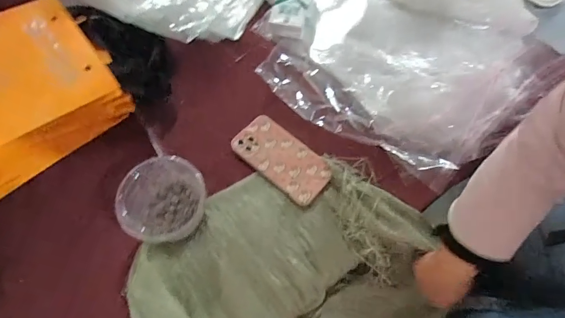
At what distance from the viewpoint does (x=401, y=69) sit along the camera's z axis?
2.110ft

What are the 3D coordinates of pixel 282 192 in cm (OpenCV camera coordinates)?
(0.0, 5.1, 57.0)

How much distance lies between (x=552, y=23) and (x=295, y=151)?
59.2 cm

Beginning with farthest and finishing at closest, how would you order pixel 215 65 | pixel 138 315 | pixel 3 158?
pixel 215 65
pixel 3 158
pixel 138 315

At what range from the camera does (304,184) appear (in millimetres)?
572

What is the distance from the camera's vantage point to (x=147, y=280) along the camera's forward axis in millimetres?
496

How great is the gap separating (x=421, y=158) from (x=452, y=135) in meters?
0.070

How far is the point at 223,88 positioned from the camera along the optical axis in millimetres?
682

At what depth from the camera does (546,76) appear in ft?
2.077

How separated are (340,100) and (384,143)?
0.341 ft

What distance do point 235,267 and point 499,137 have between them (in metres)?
0.475

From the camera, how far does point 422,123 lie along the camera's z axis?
1.986ft

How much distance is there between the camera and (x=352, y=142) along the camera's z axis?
60.1 cm

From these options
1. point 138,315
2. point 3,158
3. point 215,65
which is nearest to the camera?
point 138,315

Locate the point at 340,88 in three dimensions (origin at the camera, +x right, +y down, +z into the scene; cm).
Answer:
(9.9, -12.1, 64.0)

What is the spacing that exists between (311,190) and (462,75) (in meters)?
0.332

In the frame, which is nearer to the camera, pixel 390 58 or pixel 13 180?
pixel 13 180

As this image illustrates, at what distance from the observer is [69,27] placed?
54.0cm

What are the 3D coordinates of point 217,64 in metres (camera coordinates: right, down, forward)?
(-0.118, -0.173, 0.679)

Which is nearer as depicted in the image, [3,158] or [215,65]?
[3,158]

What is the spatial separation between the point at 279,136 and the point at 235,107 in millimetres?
127

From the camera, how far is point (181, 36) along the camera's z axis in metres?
0.629

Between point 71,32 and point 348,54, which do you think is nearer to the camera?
point 71,32
